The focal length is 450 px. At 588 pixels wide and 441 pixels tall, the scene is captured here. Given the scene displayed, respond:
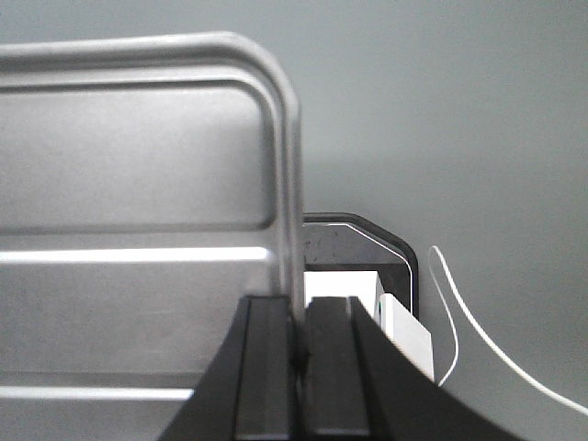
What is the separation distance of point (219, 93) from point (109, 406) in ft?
0.34

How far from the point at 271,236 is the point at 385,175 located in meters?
0.89

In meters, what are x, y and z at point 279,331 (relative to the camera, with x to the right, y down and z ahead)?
(-0.003, 0.028, 0.103)

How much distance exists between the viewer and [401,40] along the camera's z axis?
94.2 cm

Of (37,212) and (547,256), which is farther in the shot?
(547,256)

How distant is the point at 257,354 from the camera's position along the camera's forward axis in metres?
0.10

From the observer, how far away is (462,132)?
0.95 m

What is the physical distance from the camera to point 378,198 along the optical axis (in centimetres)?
100.4

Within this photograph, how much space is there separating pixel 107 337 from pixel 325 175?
2.884 ft

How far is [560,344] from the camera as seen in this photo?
97.5 centimetres

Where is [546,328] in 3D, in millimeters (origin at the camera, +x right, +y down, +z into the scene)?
(540, 261, 976)

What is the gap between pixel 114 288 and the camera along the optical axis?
138mm

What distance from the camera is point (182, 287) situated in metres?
0.14

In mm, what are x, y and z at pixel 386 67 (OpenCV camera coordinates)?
(194, -288, 945)

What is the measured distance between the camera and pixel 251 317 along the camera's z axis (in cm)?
11.0

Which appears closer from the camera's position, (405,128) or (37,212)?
(37,212)

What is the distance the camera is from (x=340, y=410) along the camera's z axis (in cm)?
8.2

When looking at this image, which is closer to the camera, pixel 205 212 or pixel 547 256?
pixel 205 212

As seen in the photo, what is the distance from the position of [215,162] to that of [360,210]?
89.9 cm

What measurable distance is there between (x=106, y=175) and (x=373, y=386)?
0.10 meters

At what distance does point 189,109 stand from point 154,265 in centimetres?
4.7
